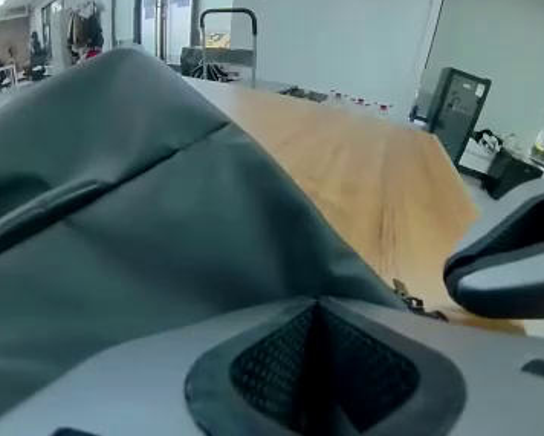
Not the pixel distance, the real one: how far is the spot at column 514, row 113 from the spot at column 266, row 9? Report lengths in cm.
Roughly 324 cm in a straight line.
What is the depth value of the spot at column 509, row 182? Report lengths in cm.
I'd estimate 163 cm.
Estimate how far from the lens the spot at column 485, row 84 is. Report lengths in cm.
122 cm from the camera.
